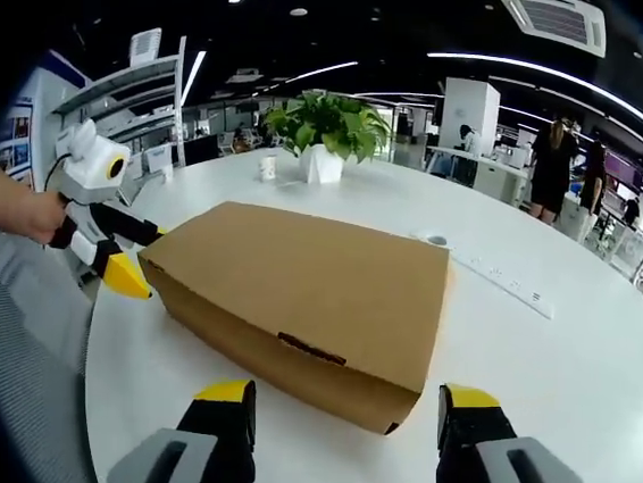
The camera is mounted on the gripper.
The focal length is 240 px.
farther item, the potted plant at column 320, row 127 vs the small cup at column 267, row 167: The small cup.
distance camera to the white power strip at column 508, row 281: 0.305 m.
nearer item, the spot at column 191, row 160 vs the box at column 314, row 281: The box at column 314, row 281.
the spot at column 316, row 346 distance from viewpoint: 0.115 m.
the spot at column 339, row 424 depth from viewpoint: 0.148 m.
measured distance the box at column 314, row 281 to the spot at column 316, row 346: 0.048 m.
